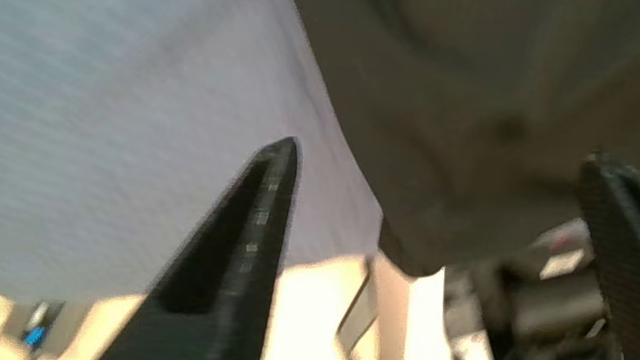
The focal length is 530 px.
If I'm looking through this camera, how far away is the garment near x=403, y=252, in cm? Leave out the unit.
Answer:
24.1
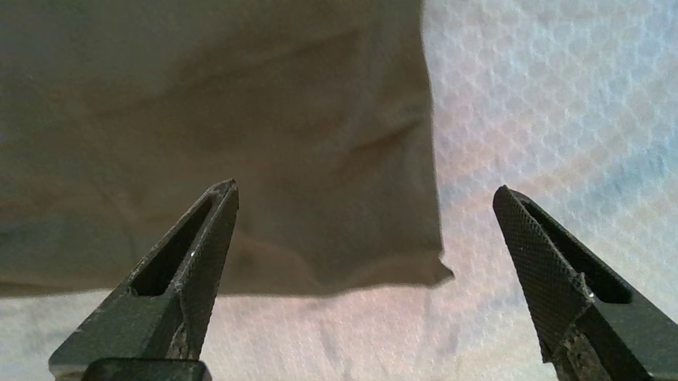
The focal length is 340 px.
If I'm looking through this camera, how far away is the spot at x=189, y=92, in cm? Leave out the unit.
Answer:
14.5
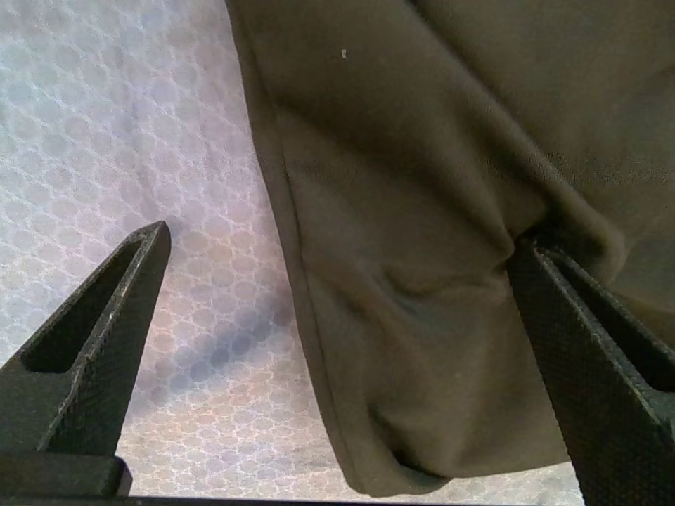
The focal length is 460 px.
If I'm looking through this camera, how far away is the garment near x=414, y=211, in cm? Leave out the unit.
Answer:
12.3
